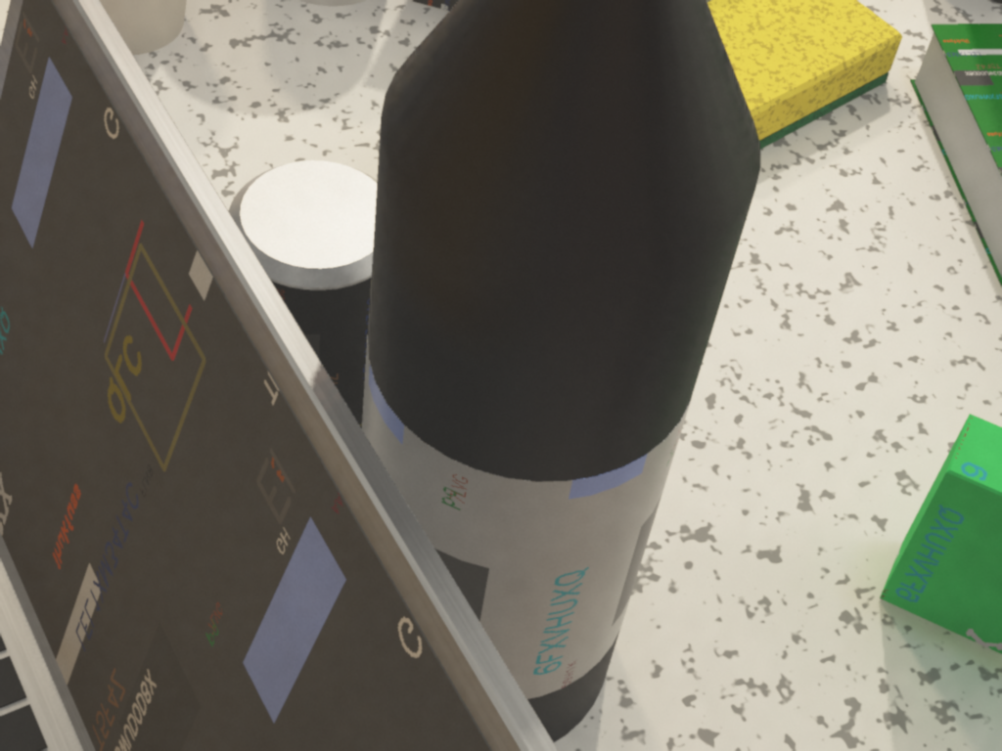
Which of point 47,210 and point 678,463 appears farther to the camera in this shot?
point 678,463

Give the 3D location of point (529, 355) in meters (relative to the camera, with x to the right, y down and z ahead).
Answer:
(0.007, -0.005, 0.372)

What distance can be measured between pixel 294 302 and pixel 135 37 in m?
0.285

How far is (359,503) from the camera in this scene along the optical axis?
0.361 m

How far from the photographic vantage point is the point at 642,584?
0.578 meters

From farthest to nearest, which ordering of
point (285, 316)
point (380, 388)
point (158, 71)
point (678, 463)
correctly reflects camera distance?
point (158, 71)
point (678, 463)
point (380, 388)
point (285, 316)

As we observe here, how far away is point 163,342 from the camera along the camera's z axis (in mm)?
429

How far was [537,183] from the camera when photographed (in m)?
0.343

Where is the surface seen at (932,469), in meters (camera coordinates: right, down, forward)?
(0.164, 0.036, 0.623)

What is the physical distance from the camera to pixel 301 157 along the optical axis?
2.283ft

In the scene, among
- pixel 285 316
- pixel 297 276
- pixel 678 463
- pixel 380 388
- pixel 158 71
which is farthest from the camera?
pixel 158 71

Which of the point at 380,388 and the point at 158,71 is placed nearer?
the point at 380,388

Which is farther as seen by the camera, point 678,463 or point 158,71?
point 158,71

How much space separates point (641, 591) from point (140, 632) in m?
0.190

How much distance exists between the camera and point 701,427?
62.5 cm

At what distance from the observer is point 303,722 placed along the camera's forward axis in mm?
391

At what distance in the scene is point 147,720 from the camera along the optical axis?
1.518ft

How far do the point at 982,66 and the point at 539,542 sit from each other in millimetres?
403

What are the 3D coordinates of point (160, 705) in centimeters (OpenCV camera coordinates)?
(-9.4, 9.1, 45.4)

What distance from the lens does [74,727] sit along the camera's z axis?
1.666ft

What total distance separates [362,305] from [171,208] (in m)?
0.087

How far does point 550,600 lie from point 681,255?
0.447 ft
